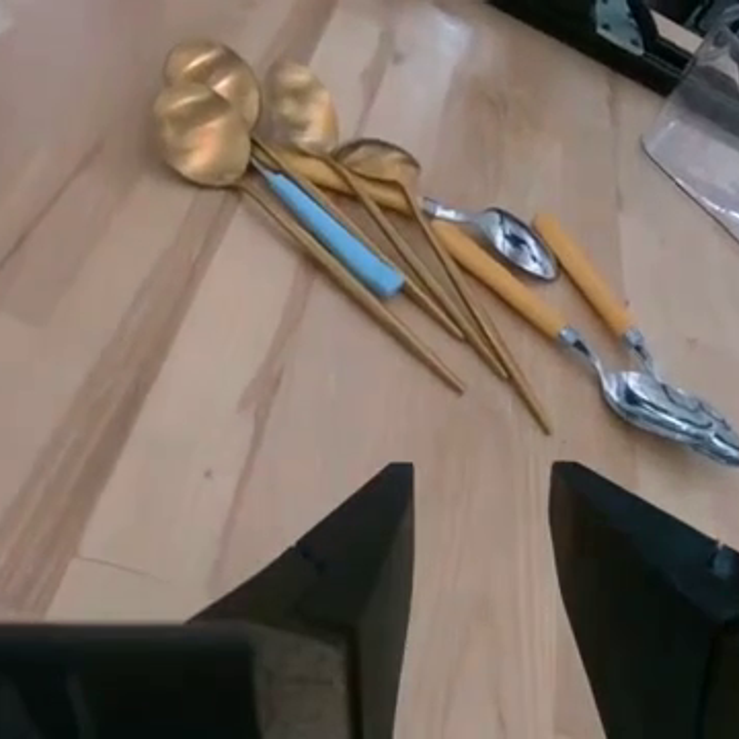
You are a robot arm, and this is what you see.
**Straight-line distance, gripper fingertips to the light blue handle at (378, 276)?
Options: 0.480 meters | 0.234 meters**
0.234 meters

